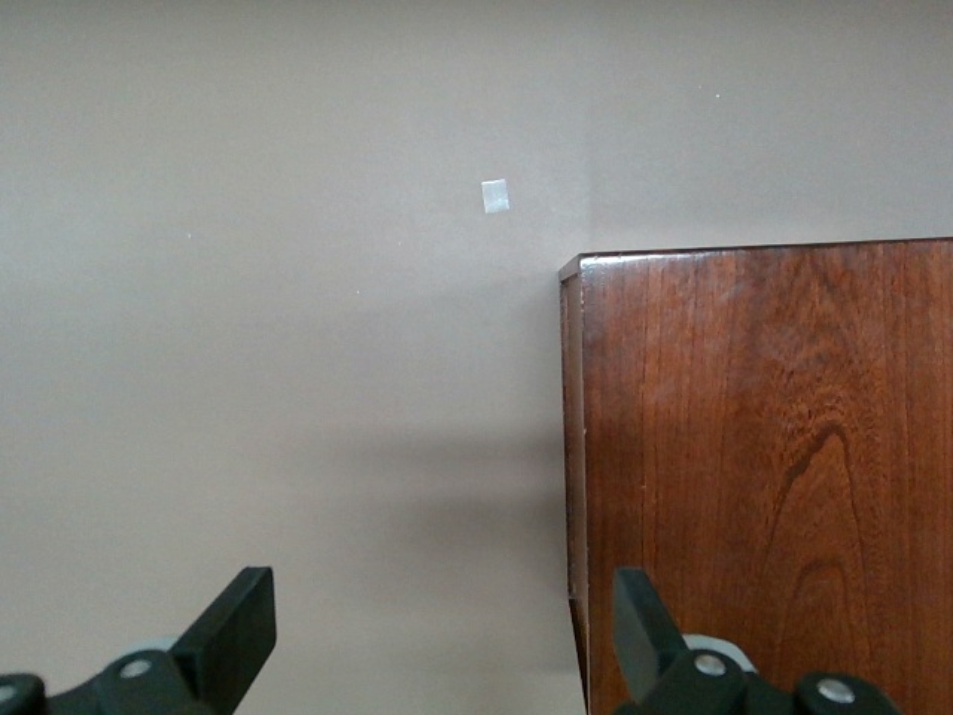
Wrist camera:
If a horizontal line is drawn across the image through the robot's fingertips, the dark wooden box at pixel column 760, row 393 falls above it.
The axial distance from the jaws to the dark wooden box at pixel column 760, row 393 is 20 cm.
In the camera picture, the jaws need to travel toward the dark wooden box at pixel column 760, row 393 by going up.
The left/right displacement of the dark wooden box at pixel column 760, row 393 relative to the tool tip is 19 cm to the right.
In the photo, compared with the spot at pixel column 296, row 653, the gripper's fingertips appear higher.
